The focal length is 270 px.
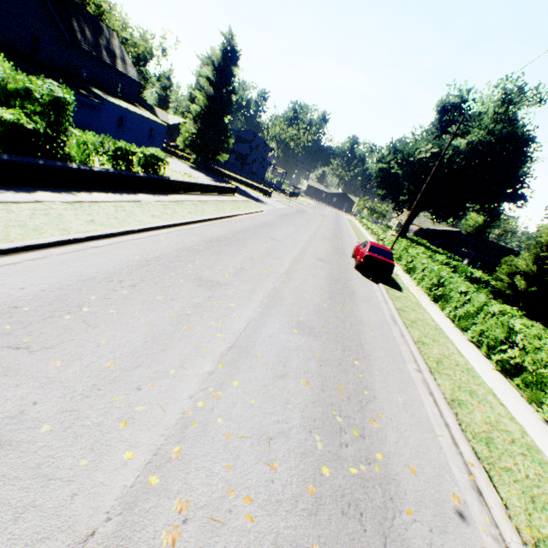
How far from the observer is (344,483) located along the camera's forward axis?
338 centimetres

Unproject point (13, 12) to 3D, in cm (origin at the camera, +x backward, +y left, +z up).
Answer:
(-2117, 2015, 2021)

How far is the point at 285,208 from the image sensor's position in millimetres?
31641

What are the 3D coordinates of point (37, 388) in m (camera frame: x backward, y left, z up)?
(-3.03, 2.61, -1.26)

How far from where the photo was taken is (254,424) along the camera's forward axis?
3660 mm

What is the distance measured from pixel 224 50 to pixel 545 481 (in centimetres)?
4183

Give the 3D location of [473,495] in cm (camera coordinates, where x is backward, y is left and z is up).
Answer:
(-399, -291, -322)

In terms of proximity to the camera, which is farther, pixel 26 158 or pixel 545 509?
pixel 26 158

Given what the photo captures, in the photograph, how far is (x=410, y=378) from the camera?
6.46 meters

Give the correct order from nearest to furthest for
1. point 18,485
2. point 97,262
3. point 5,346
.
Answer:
point 18,485
point 5,346
point 97,262

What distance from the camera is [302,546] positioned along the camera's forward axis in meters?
2.62

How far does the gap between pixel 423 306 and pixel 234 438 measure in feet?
39.9

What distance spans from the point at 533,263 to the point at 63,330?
3306 centimetres

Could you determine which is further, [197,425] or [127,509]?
[197,425]

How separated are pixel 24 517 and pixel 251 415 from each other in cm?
231

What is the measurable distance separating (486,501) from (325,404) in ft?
8.31

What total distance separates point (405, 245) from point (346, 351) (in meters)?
20.3

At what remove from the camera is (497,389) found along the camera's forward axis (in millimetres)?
7496

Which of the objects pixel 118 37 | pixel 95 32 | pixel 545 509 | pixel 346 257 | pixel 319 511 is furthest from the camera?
pixel 118 37

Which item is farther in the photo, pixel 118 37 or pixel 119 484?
pixel 118 37

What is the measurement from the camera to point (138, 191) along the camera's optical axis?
40.9 ft

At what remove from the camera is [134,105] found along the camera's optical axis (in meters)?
33.2

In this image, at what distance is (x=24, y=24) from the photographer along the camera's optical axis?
22.1 meters
